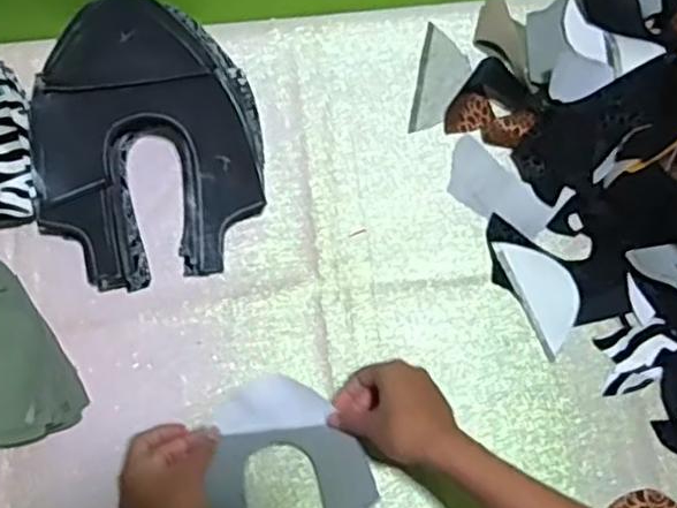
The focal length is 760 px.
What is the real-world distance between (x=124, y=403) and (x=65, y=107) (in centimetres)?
25.6

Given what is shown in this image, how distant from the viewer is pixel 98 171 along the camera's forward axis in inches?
25.94

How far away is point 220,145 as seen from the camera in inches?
25.90

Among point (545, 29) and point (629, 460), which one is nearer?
point (629, 460)

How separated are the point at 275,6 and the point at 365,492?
457 millimetres

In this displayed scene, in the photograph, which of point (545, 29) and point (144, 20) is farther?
point (545, 29)

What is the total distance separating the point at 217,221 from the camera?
0.666 metres

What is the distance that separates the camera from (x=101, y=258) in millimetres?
660

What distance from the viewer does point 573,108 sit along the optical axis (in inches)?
26.82

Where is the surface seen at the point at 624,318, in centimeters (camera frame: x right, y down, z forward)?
(25.1, 5.7, 66.6)

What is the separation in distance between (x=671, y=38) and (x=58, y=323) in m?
0.610

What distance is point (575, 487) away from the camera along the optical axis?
62.8 centimetres

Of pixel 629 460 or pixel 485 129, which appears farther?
pixel 485 129

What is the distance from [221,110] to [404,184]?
0.180 metres

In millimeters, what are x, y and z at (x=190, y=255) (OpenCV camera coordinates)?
(-131, 1, 671)

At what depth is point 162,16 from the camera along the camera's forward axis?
0.638m

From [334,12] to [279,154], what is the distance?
154 millimetres

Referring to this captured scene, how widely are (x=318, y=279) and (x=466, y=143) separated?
0.622ft

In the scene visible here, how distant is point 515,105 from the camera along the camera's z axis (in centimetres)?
70.9

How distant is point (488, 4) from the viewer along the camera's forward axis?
72.8 centimetres

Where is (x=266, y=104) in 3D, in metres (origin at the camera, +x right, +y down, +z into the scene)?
(-0.068, -0.142, 0.721)
